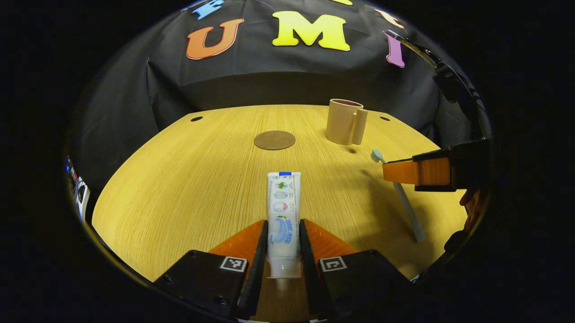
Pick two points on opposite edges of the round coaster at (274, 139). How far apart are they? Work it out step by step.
Physical span: about 9.1 cm
Opposite edges: (254, 140), (295, 140)
Span in the image = 295 - 254 = 41 px
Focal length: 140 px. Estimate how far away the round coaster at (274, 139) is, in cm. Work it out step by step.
Distance = focal length * physical span / span in the image = 140 * 9.1 / 41 = 31.1 cm
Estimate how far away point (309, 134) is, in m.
0.334
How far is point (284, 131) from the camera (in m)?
0.342
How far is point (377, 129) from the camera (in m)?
0.390
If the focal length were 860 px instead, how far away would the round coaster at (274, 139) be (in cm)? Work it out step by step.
Distance = focal length * physical span / span in the image = 860 * 9.1 / 41 = 190.9 cm
